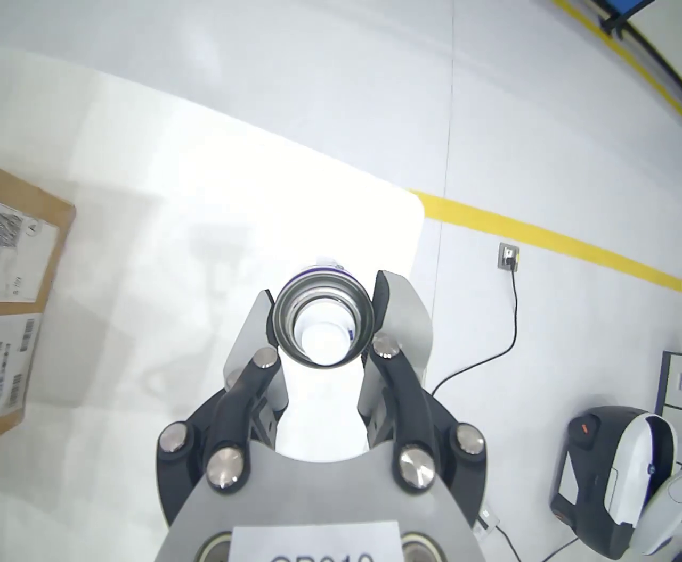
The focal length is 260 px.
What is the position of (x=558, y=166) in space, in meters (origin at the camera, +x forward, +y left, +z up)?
(1.256, -1.209, 0.606)

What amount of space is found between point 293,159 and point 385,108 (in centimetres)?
93.4

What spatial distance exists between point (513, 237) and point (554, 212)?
0.36m

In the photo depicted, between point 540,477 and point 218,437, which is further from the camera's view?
point 540,477

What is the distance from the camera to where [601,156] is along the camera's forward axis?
136.7 centimetres

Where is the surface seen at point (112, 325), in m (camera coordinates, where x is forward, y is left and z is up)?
(0.263, 0.226, -0.046)

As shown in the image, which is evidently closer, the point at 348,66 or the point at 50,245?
the point at 50,245

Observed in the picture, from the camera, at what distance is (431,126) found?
3.484 feet

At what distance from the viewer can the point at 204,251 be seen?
286 mm

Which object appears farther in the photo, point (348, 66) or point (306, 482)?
point (348, 66)

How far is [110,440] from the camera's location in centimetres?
26.1

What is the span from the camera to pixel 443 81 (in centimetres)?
109.3

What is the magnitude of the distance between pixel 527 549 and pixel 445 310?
51.09 inches

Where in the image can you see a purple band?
(322, 325)

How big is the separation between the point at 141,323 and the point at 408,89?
50.20 inches

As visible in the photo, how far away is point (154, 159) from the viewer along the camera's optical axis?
27.3cm

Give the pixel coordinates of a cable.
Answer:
(515, 312)

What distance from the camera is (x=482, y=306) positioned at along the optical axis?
1.06 meters

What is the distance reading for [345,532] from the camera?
0.05m
